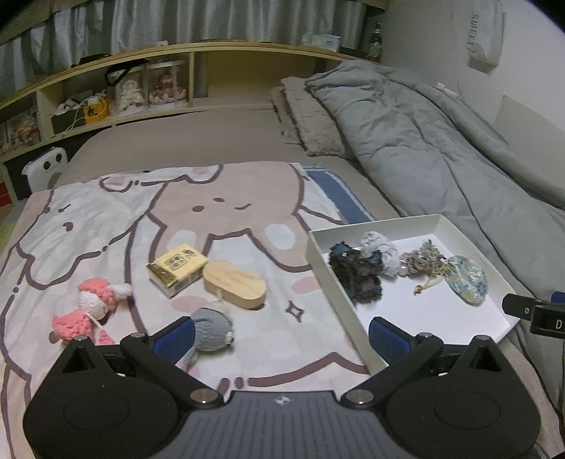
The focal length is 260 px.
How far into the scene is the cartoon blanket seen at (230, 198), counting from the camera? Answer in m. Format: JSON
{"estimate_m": 0.507}
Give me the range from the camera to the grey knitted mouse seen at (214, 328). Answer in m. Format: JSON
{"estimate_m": 0.264}
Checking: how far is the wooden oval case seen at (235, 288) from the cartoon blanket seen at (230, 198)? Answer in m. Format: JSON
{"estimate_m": 0.238}
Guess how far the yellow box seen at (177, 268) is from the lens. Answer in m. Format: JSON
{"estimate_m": 0.333}
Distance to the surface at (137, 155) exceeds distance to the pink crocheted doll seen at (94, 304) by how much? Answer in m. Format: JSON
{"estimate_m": 0.372}
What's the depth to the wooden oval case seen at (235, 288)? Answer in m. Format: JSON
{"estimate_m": 0.333}
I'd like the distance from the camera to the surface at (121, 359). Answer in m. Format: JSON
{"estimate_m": 0.080}
